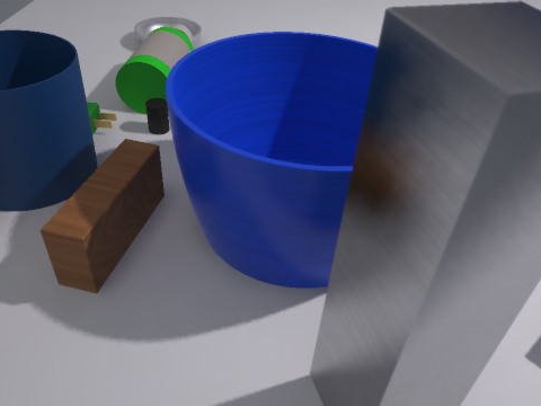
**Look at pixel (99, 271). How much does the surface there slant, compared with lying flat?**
Approx. 90 degrees

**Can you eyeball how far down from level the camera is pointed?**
Approx. 40 degrees

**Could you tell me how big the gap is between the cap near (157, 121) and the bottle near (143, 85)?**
Approx. 1.3 centimeters

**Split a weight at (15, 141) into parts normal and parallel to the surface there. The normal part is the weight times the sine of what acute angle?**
Approx. 1 degree

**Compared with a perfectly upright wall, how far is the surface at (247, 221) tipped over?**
Approx. 8 degrees

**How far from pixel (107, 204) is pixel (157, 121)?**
Approx. 15.0 centimeters

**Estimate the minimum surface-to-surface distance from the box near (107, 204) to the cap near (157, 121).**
Approx. 7.7 centimeters

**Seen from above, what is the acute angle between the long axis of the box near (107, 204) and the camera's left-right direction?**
Approx. 76 degrees

